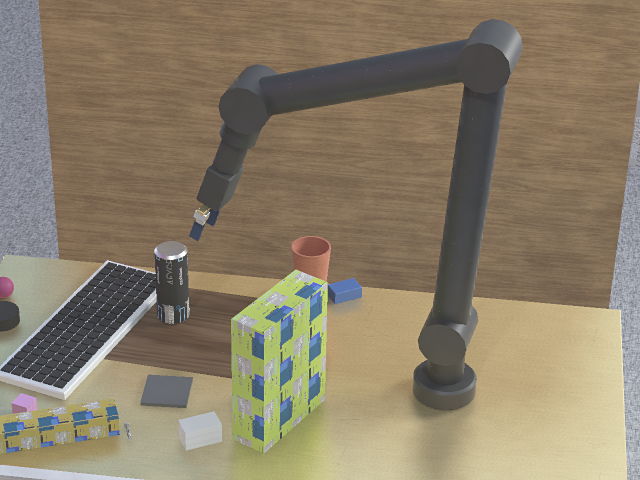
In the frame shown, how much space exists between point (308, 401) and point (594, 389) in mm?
454

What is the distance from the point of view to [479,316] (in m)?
2.698

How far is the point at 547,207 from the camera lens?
3023 mm

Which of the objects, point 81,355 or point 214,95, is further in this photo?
point 214,95

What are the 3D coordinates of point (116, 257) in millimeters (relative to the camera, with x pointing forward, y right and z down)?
(3215, -404, 35)

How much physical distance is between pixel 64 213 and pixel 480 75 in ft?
4.070

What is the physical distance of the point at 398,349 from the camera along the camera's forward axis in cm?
261.5

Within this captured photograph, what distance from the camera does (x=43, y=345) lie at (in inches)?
101.49

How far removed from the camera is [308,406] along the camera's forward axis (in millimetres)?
2459

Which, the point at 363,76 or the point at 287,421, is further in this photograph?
the point at 287,421

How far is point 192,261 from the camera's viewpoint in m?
3.196

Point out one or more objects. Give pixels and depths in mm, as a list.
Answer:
- can (172, 282): 2613 mm
- cube (24, 404): 2433 mm

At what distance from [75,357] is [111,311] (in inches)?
5.31

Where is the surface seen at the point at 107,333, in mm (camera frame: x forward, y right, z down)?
(2609, -342, 151)

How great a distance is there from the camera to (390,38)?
9.464 feet

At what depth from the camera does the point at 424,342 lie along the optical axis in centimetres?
243.3

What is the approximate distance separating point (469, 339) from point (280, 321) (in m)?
0.313

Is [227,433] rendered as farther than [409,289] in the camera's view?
No
